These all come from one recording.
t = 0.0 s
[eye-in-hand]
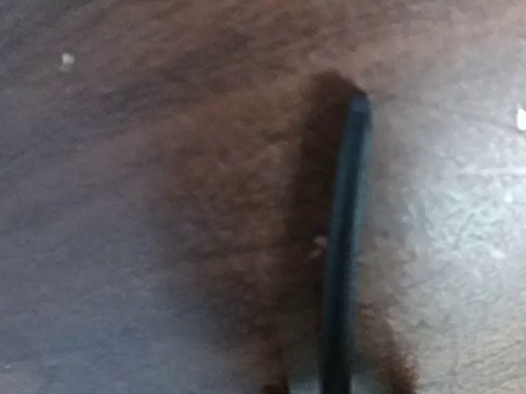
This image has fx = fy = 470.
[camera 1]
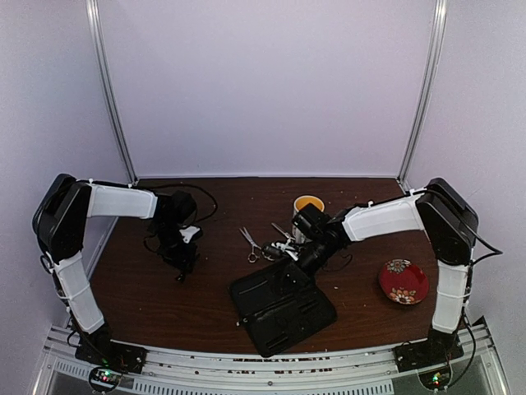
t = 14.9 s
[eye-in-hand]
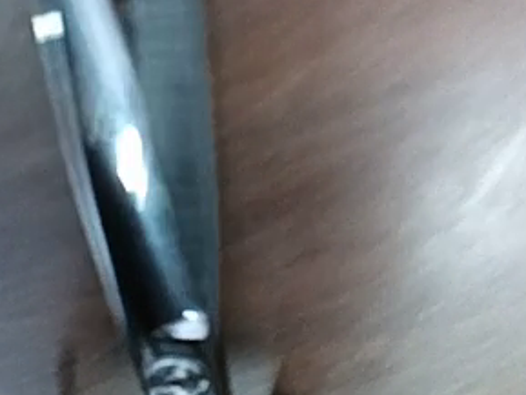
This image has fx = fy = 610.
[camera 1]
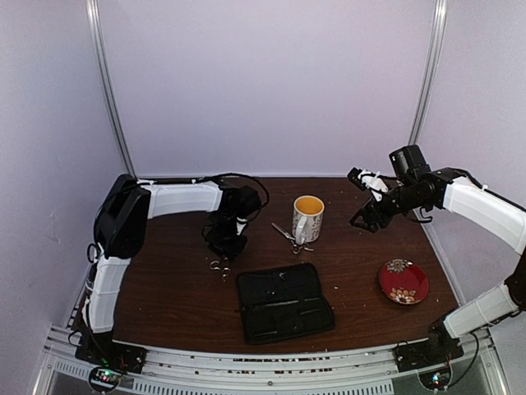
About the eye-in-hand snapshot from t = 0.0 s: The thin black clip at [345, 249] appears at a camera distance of 0.076 m.
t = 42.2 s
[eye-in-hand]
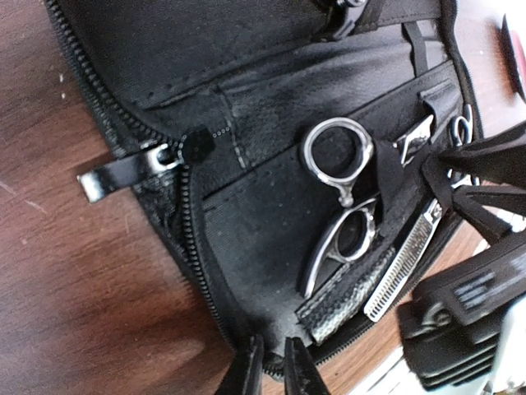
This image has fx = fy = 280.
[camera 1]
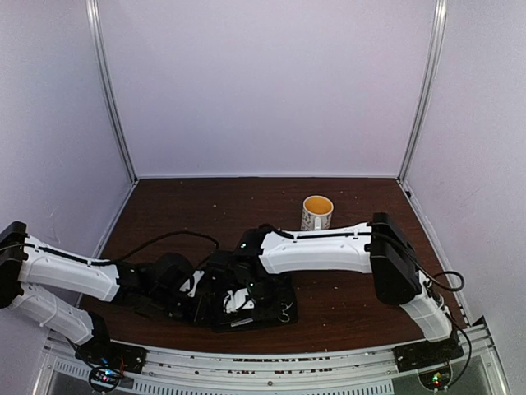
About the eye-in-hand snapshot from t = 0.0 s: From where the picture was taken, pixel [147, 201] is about 0.075 m away.
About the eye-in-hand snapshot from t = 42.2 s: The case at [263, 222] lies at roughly 0.090 m from the camera.
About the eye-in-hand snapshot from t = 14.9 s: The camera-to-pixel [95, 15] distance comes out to 0.063 m.
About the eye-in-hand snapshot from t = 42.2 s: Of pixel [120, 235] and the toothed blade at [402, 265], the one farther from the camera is the toothed blade at [402, 265].
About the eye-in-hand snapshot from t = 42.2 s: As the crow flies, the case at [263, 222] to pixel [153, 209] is 0.035 m.
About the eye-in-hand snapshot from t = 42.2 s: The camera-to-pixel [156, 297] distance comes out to 0.083 m.
